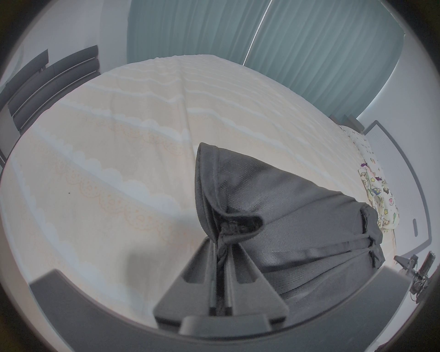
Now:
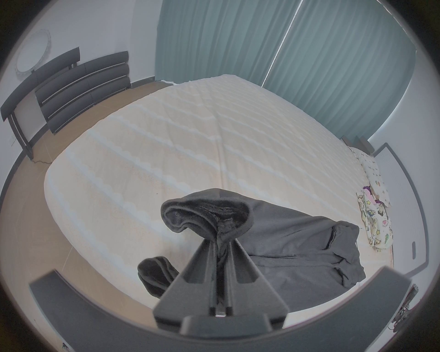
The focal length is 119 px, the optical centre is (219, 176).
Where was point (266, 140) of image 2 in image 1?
[253, 105]
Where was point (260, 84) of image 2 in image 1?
[240, 63]
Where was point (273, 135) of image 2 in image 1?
[261, 101]
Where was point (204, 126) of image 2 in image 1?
[164, 90]
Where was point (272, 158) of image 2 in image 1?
[265, 125]
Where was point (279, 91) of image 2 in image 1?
[262, 70]
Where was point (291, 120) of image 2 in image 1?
[279, 92]
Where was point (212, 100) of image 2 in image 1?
[181, 69]
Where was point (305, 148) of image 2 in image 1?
[300, 118]
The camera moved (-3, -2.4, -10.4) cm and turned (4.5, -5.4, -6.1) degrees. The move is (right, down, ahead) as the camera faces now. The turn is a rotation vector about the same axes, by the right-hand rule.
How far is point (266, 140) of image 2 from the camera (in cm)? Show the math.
Match in image 1: (253, 105)
Lens distortion: too large to triangulate
Estimated depth ≈ 35.6 cm
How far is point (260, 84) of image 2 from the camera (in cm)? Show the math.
Match in image 1: (240, 63)
Lens distortion: too large to triangulate
Estimated depth ≈ 116.9 cm
